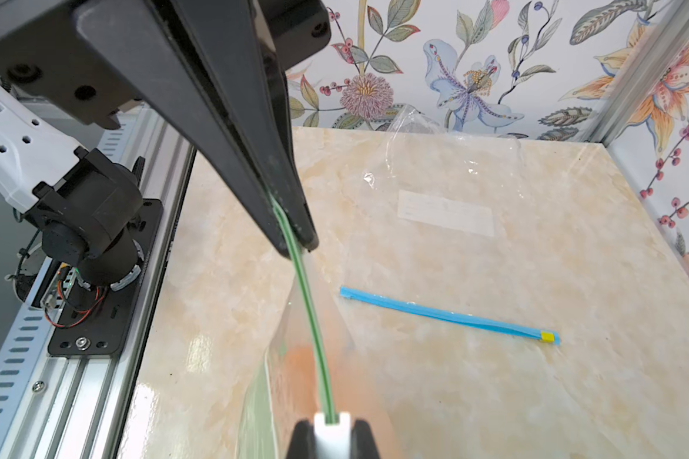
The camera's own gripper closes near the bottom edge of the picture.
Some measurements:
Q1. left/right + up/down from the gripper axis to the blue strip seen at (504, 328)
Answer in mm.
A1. It's 185 millimeters right and 221 millimeters down.

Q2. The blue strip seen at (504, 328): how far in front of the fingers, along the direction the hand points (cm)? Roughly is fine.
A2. Around 30 centimeters to go.

